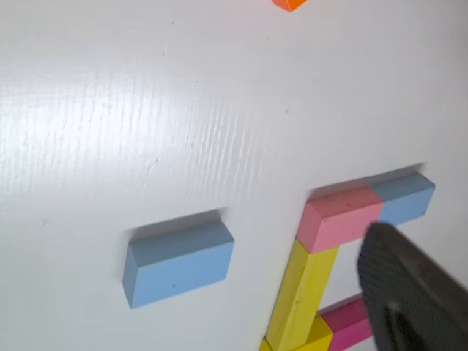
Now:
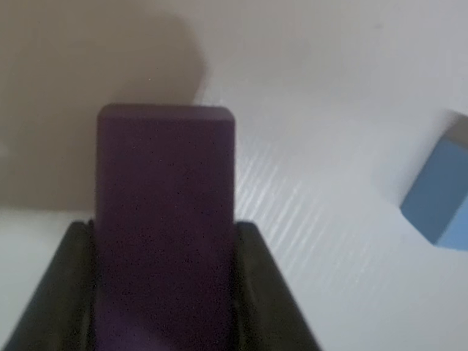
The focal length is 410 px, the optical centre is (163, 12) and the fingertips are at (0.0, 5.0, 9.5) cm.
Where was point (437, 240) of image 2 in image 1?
[132, 305]
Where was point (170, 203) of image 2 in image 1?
out of view
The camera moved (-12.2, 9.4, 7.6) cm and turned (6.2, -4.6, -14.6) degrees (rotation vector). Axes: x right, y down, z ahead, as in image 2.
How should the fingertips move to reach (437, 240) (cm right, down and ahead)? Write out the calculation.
Same point in image 1: (132, 305)
Lens distortion: small
Corrected for the turn = (132, 305) rotated by (-6.2, 4.6, 14.6) degrees = (79, 359)
Parallax in x = 79 − 437 = -358 px
Pixels from centre = 79 − 163 = -84 px
Depth = (focal length × move right − pixels from centre × move ahead) ÷ parallax = (410 × (-12.2) − (-84) × 7.6) ÷ (-358) = (-5002 − (-638.4)) ÷ (-358) = -4363.6 ÷ (-358) = 12.2 cm
Right of the camera ≈ 8.2 cm
Down from the camera ≈ 6.4 cm
From the fingertips = (right, down, depth) − fingertips = (8.2, 6.4, 12.2) − (0.0, 5.0, 9.5) = (8.2, 1.4, 2.7) cm
Would closing now pinch that exact spot? no
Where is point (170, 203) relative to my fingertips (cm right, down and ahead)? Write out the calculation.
Same point in image 1: out of view, so can't triangulate
Depth by eye ≈ 8.2 cm
Right of the camera ≈ 0.1 cm
Down from the camera ≈ 3.6 cm
From the fingertips = (right, down, depth) − fingertips = (0.1, 3.6, 8.2) − (0.0, 5.0, 9.5) = (0.1, -1.4, -1.3) cm
Would closing now pinch that exact spot? no
